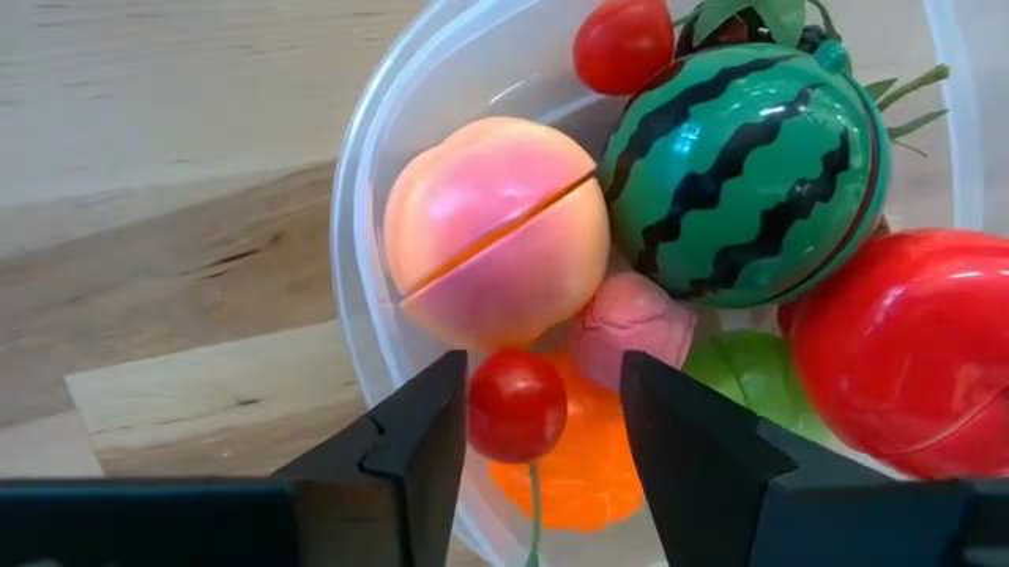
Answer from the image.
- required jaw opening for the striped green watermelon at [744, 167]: 57 millimeters.
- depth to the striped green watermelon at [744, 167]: 97 millimeters.
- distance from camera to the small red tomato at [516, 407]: 104 millimeters.
